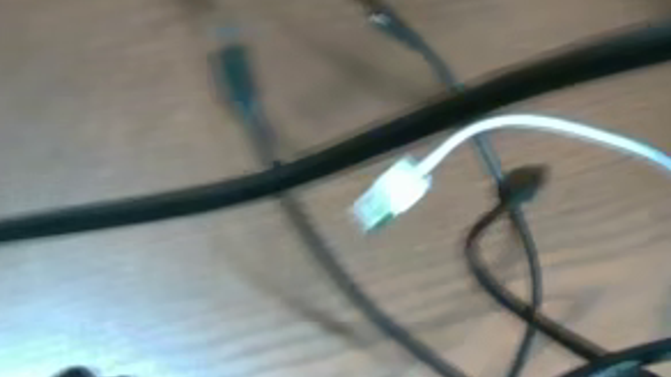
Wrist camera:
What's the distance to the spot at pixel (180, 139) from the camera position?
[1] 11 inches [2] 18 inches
1

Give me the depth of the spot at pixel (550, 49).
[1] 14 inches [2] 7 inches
1

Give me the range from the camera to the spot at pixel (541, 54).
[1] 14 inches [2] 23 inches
1

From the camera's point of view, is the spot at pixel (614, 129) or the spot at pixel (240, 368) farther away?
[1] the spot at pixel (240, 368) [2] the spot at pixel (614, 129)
2

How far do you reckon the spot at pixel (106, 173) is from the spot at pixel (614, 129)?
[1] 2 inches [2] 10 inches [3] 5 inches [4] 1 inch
2

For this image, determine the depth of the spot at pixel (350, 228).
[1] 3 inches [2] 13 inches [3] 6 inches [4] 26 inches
2

